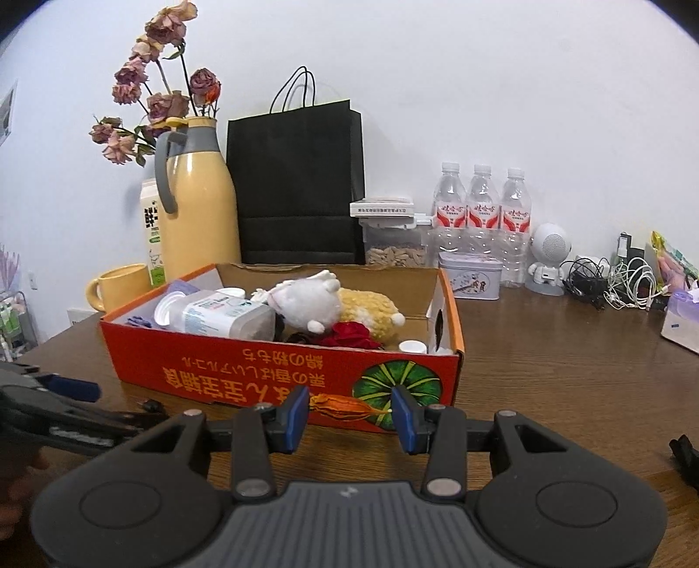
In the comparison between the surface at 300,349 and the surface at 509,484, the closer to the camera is the surface at 509,484.
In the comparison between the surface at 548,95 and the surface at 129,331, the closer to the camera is the surface at 129,331.
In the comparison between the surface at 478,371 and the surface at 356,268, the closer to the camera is the surface at 478,371.
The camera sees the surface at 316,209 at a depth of 53cm.
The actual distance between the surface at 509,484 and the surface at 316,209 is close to 53cm.
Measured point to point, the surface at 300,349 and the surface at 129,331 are 17cm apart.
